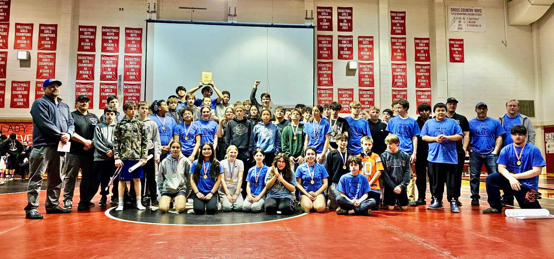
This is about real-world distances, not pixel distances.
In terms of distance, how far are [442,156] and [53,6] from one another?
44.4 feet

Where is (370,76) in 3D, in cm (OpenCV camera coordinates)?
(356, -200, 1305)

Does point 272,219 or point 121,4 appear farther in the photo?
point 121,4

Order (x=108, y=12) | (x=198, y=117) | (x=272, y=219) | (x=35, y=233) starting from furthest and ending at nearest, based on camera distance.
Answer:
1. (x=108, y=12)
2. (x=198, y=117)
3. (x=272, y=219)
4. (x=35, y=233)

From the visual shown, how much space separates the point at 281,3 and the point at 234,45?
263cm

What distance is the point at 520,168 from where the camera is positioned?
4.94 meters

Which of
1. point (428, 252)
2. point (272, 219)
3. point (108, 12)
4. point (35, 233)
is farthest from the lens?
point (108, 12)

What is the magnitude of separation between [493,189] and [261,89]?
8.10 m

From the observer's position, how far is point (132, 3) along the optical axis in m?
12.5

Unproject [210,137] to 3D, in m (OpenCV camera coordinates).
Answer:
(-1.23, 0.14, 6.39)

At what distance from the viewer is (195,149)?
6160 millimetres

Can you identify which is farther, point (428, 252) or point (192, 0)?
point (192, 0)

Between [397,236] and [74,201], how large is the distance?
601 cm

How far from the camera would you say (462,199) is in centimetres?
694

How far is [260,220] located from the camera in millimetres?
4617

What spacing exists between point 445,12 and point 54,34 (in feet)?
47.7

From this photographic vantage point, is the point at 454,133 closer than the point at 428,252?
No

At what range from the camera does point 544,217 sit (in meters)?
4.70

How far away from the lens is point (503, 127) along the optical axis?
6648 mm

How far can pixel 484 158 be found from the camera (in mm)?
6078

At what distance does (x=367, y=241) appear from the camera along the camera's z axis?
3.44 meters

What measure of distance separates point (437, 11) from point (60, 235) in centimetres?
1408

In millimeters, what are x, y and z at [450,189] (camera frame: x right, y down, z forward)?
(2756, 944, 5438)
